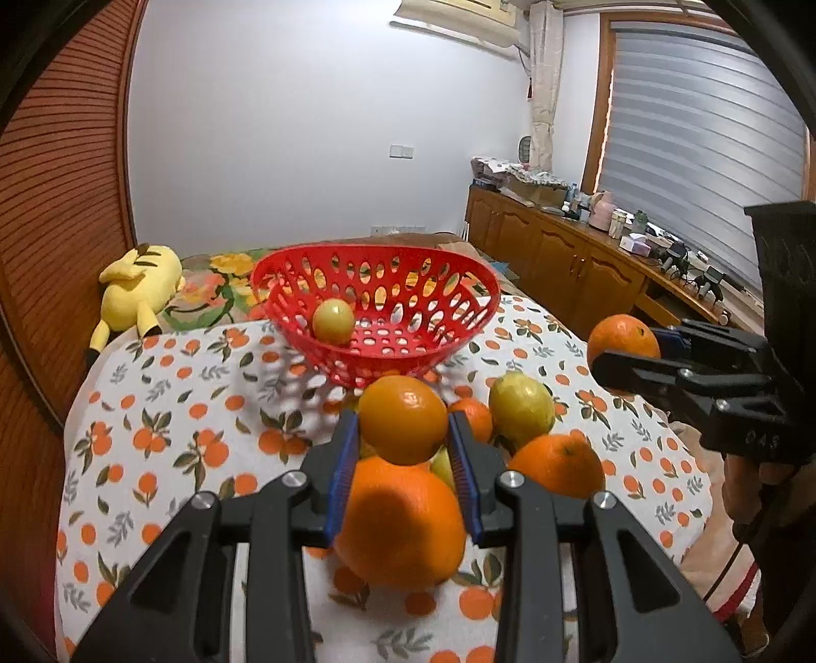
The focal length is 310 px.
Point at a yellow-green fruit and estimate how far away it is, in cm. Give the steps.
Pixel: (332, 321)
Edges: (312, 316), (354, 326)
Size in pixels = √((354 - 312)² + (326 - 316)²) = 43 px
Actual size ≈ 4.9 cm
Distance = focal length · actual size / size in pixels = 310 · 4.9 / 43 = 35.3 cm
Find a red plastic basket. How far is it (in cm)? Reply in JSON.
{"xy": [417, 309], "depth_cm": 40.1}
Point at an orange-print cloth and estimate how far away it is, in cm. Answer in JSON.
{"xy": [219, 410], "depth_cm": 26.2}
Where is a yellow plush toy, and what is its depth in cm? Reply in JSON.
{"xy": [140, 284], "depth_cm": 65.1}
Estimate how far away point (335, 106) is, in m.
1.566
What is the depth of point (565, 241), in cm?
150.2
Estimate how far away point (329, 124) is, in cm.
163.0
